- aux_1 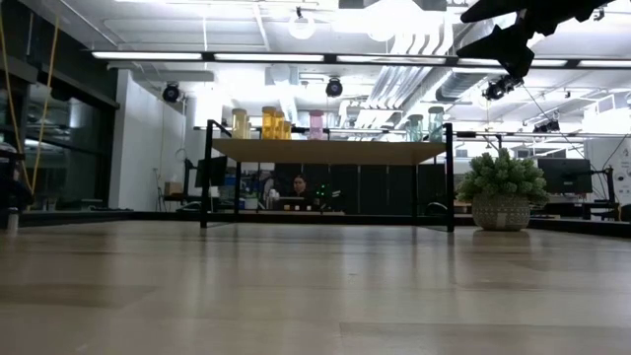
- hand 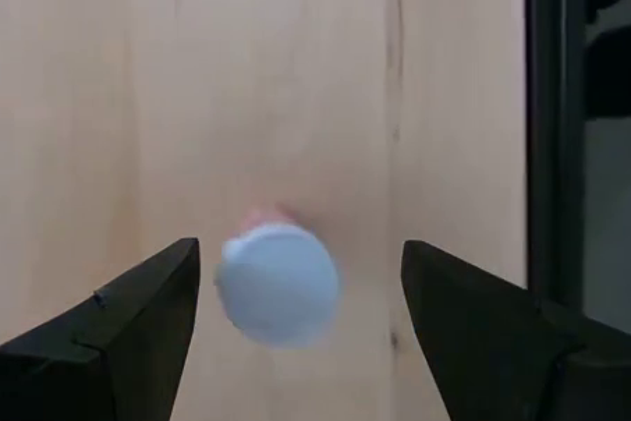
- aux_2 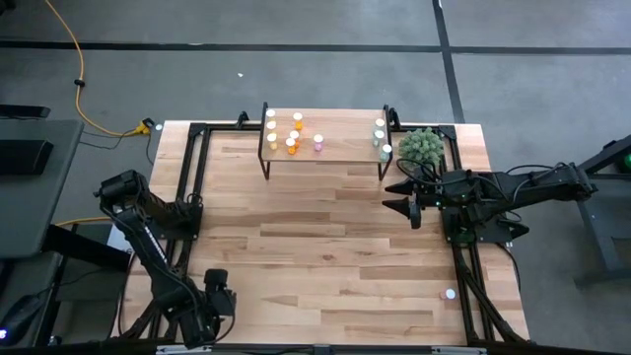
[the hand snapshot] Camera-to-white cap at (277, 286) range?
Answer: 99 millimetres
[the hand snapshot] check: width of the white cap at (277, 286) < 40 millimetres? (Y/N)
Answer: Y
